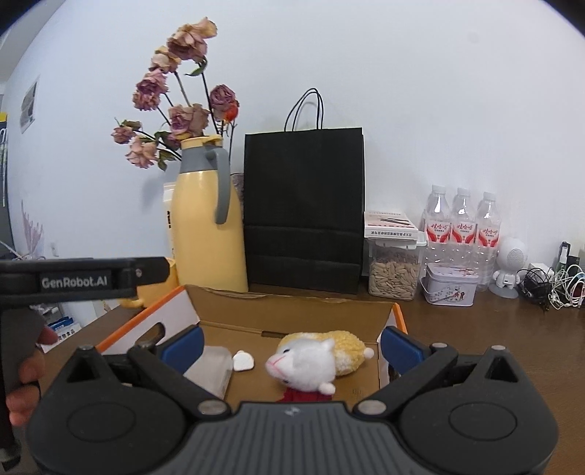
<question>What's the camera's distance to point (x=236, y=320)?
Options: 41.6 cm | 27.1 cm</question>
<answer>41.6 cm</answer>
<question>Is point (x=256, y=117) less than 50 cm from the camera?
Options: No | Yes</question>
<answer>No</answer>
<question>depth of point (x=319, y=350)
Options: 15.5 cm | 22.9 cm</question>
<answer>22.9 cm</answer>
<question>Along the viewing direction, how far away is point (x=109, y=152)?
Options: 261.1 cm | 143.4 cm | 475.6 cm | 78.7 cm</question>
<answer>78.7 cm</answer>
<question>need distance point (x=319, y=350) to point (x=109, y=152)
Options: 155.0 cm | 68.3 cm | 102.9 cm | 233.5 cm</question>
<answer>102.9 cm</answer>
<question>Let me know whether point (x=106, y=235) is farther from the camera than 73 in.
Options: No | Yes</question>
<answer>No</answer>
